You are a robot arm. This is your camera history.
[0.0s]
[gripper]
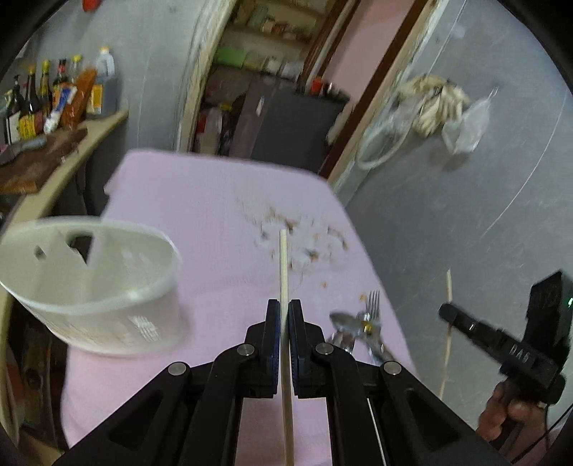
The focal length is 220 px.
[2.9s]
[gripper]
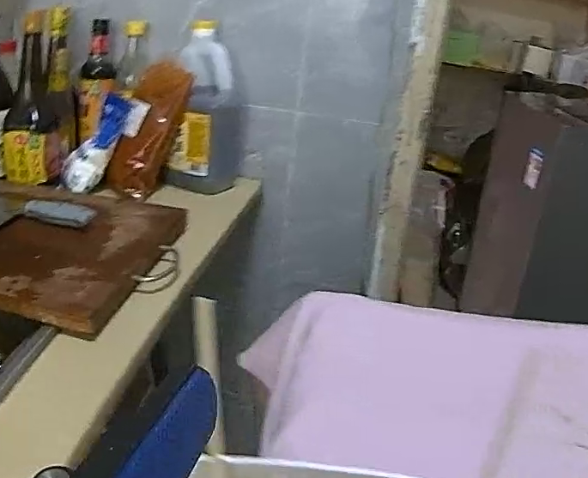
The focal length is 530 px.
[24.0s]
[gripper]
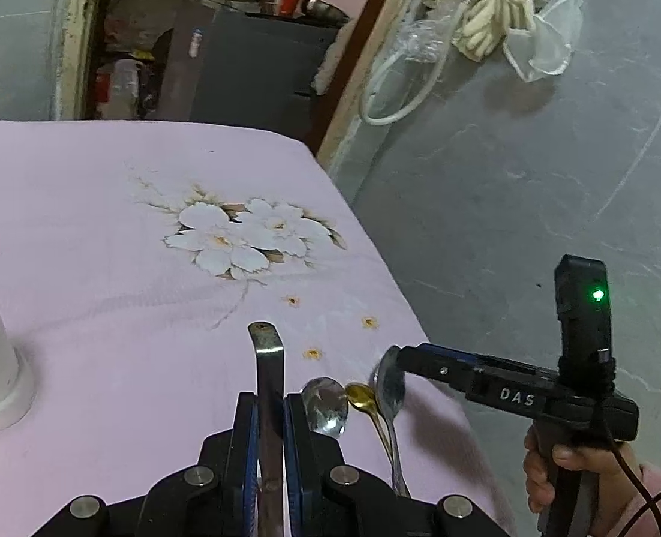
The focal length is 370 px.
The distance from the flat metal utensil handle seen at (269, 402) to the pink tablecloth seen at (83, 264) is 0.23 m.
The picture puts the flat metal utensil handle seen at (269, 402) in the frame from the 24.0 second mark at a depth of 0.11 m.
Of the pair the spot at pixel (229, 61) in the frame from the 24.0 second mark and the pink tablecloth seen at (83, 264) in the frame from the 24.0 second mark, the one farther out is the spot at pixel (229, 61) in the frame from the 24.0 second mark.
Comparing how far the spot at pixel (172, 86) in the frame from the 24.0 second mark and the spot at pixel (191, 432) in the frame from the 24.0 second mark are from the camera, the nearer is the spot at pixel (191, 432) in the frame from the 24.0 second mark.
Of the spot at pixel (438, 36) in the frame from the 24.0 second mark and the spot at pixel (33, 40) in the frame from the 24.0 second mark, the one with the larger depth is the spot at pixel (438, 36) in the frame from the 24.0 second mark.
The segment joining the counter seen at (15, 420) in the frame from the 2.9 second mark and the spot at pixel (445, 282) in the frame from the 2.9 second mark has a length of 1.79 m.
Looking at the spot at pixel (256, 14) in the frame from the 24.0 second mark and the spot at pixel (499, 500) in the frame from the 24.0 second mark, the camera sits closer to the spot at pixel (499, 500) in the frame from the 24.0 second mark.
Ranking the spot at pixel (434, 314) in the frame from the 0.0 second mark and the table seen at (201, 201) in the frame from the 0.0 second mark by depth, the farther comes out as the spot at pixel (434, 314) in the frame from the 0.0 second mark.
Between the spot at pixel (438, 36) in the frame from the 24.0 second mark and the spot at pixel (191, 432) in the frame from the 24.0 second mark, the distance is 0.87 m.
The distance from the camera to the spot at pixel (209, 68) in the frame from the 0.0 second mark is 0.52 m.
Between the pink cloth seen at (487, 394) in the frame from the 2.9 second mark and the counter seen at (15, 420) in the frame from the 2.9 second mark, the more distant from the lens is the pink cloth.
